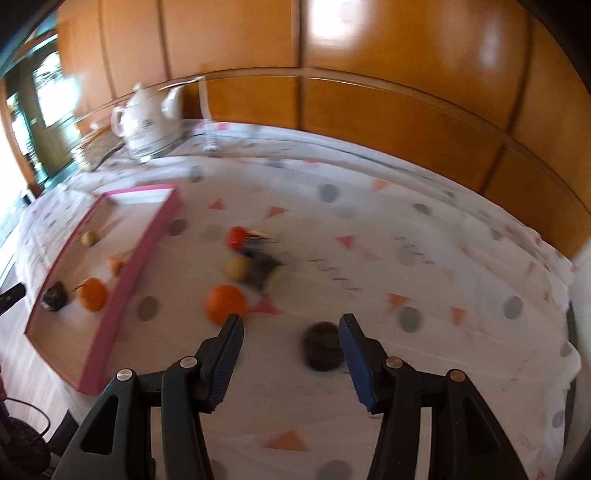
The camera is 204 mm above the table.
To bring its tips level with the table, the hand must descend 79 mm.
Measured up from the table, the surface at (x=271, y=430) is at 0 mm.
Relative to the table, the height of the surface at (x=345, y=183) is 21 mm.
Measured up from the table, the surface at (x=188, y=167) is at 22 mm.
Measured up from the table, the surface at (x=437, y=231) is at 22 mm.
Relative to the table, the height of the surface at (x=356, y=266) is 0 mm.
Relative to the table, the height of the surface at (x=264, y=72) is 152 mm.
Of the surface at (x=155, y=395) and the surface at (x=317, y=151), the surface at (x=155, y=395) is higher.
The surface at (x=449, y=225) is 23 mm above the table.
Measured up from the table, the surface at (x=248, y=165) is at 24 mm.
